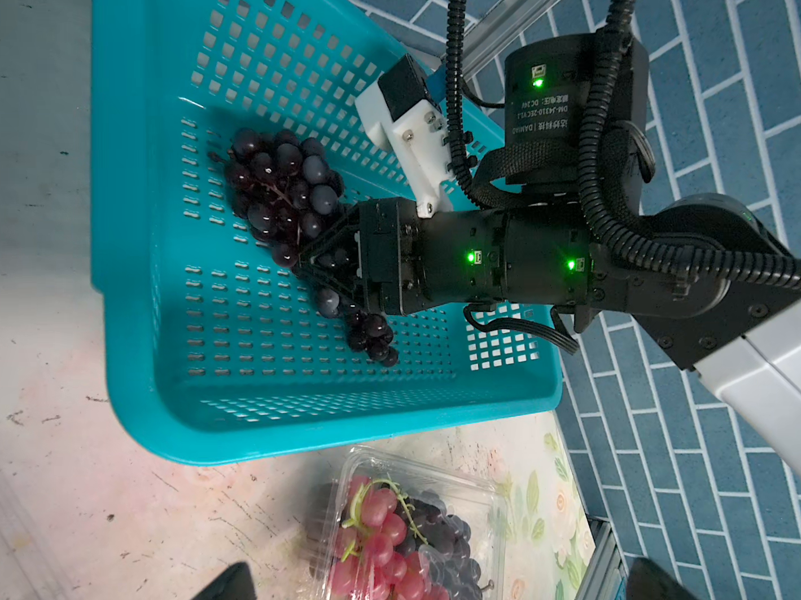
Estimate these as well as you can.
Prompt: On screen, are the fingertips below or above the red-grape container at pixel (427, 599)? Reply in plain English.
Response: In the photo, the fingertips are above the red-grape container at pixel (427, 599).

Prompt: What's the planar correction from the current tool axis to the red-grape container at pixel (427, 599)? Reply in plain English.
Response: You'd go 9 mm left and 177 mm down.

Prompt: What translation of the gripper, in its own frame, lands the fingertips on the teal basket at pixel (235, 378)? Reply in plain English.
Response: Go 138 mm left, 44 mm down and 156 mm forward.

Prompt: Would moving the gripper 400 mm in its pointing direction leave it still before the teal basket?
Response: No.

